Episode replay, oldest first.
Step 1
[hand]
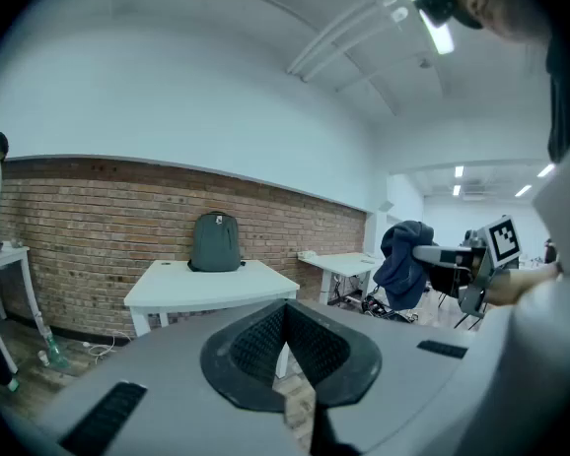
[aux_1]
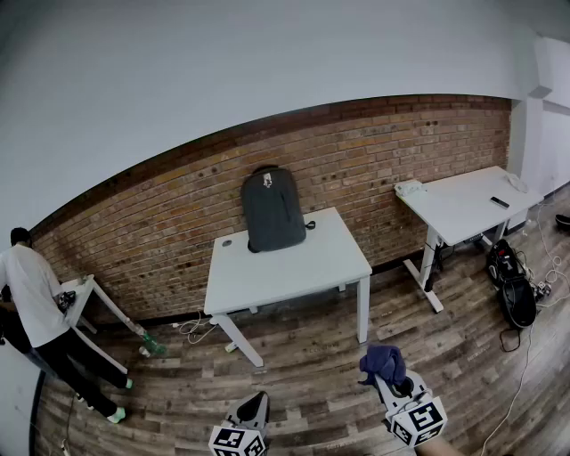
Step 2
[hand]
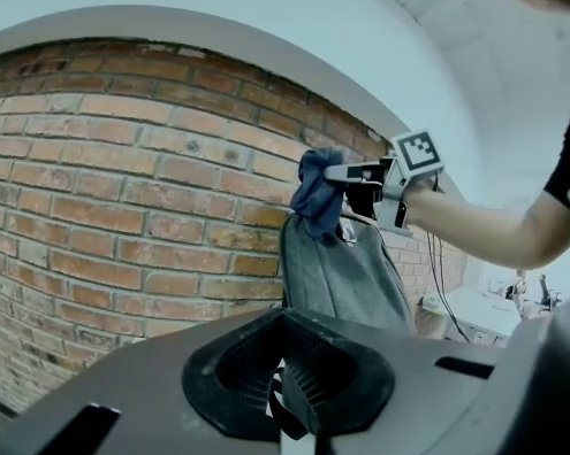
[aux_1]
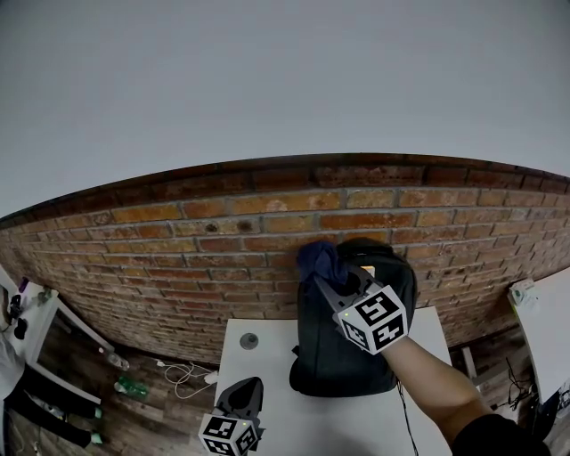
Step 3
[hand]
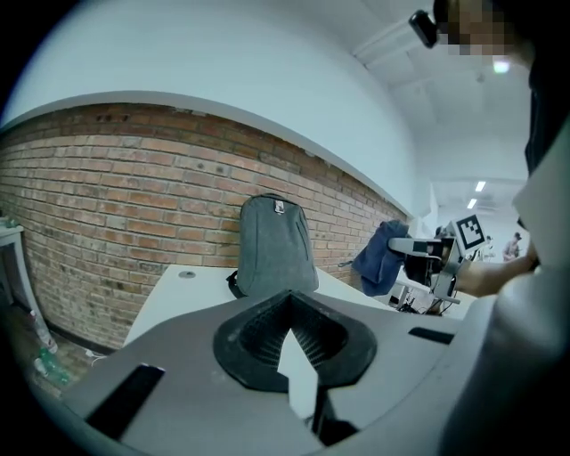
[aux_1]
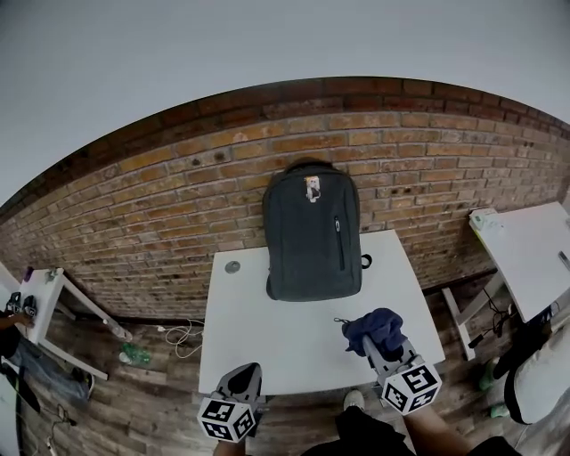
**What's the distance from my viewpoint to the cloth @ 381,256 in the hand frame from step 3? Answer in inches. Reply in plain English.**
Along the camera's viewing axis, the cloth @ 381,256 in the hand frame from step 3 is 9.5 in out.

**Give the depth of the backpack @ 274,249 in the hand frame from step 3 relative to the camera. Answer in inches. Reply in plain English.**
The backpack @ 274,249 in the hand frame from step 3 has a depth from the camera of 16.9 in.

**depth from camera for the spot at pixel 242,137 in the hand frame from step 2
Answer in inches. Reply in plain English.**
The depth of the spot at pixel 242,137 in the hand frame from step 2 is 14.1 in.

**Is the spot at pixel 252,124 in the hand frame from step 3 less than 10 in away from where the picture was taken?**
no

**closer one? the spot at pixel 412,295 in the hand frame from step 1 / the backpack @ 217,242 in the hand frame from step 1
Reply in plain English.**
Comparing how far the spot at pixel 412,295 in the hand frame from step 1 and the backpack @ 217,242 in the hand frame from step 1 are from the camera, the nearer is the spot at pixel 412,295 in the hand frame from step 1.

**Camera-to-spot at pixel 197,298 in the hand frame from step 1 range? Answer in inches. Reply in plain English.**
The z-distance from the camera to the spot at pixel 197,298 in the hand frame from step 1 is 20.0 in.

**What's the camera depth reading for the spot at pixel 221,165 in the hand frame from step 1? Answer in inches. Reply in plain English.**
From the look of it, the spot at pixel 221,165 in the hand frame from step 1 is 37.1 in from the camera.

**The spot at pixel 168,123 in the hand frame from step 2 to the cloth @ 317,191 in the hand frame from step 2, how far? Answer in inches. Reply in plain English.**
The direct distance between the spot at pixel 168,123 in the hand frame from step 2 and the cloth @ 317,191 in the hand frame from step 2 works out to 13.4 in.

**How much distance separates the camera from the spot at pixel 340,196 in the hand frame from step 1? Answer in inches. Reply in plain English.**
The distance from the camera to the spot at pixel 340,196 in the hand frame from step 1 is 65.2 in.

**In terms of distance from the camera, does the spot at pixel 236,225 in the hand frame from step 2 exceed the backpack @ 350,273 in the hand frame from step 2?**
yes

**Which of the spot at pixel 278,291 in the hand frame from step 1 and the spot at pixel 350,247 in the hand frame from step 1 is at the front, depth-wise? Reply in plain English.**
Weighing the spot at pixel 278,291 in the hand frame from step 1 against the spot at pixel 350,247 in the hand frame from step 1 for camera distance, the nearer is the spot at pixel 278,291 in the hand frame from step 1.

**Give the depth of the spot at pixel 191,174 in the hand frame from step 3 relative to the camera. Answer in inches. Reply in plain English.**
The camera is separated from the spot at pixel 191,174 in the hand frame from step 3 by 18.7 in.

